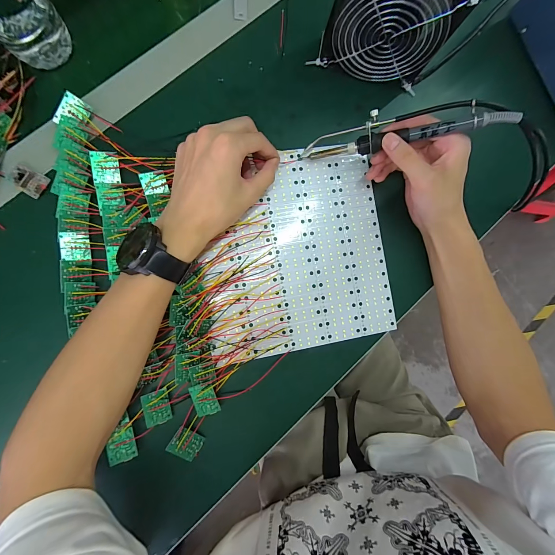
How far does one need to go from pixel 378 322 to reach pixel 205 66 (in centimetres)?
37.3

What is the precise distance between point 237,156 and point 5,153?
0.257m

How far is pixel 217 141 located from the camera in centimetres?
23.9

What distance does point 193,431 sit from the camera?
0.302m

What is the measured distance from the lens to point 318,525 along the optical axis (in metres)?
0.303

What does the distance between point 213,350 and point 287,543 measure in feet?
0.670

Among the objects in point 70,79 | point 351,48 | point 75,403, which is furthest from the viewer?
point 70,79

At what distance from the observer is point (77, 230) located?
0.956 ft

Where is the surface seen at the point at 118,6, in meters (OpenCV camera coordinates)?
(-0.222, -0.378, 0.382)

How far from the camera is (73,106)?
0.953 ft

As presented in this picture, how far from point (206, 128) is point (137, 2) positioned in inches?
12.93

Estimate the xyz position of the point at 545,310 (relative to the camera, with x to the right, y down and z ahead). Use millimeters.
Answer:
(1237, 154, 1265)

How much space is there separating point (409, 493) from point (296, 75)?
519 mm

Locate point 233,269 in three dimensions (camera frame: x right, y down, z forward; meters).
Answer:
(-0.051, -0.009, 0.321)

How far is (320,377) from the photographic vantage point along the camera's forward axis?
1.139 ft

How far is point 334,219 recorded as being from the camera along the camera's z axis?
33.9 centimetres

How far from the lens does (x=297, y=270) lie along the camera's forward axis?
1.089ft

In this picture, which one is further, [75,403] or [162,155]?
[162,155]

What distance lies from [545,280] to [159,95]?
1.669m

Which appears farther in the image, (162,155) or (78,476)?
(162,155)

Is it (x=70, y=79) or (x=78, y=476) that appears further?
(x=70, y=79)

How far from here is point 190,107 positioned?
12.54 inches

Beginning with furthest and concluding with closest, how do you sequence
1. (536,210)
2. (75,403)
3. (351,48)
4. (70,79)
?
(536,210)
(70,79)
(351,48)
(75,403)
